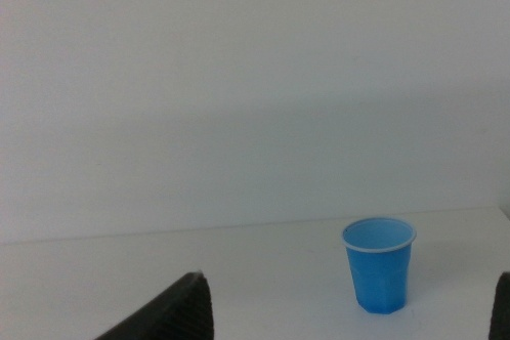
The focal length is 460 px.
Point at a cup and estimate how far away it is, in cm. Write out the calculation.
Position in the image: (379, 265)
Edges: (378, 217), (378, 313)
Apparent span = 313 − 217 = 96 px
Actual span ≈ 9.2 cm
Depth = focal length × actual span / apparent span = 460 × 9.2 / 96 = 44.1 cm
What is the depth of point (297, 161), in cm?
62.9
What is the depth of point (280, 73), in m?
0.589
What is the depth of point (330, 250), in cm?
57.5
